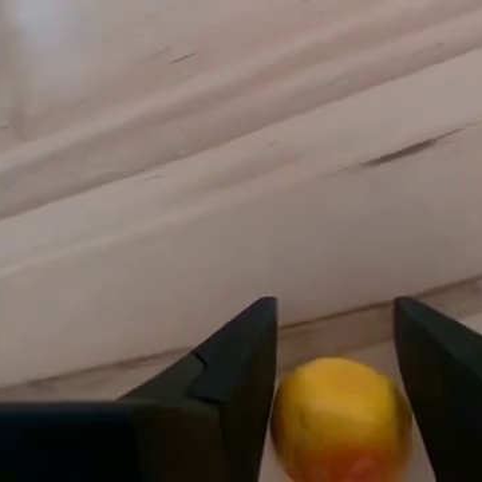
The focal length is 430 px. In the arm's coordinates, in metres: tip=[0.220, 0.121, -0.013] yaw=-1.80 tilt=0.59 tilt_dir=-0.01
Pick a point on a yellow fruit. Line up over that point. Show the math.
Yellow fruit: at (340, 418)
Going straight down, the gripper lands at: (338, 321)
Gap right in the picture ~ 0.001 m
Gap up in the picture ~ -0.020 m
Picture right, in the arm's axes = (cos(yaw), sin(yaw)) = (cos(-1.80), sin(-1.80)) = (-0.227, -0.974)
Picture up, in the arm's axes = (-sin(yaw), cos(yaw)) = (0.974, -0.227)
Move = gap right * picture right + gap up * picture up = 0.001 * (-0.227, -0.974) + (-0.020) * (0.974, -0.227) = (-0.020, 0.004) m
New position = tip + move = (0.220, 0.121) + (-0.020, 0.004) = (0.200, 0.125) m
Length of the move = sqrt((-0.020)**2 + 0.004**2) = 0.02040 m
Lined up before the move (within 0.02 m)? 0.02040 >= 0.02, so no
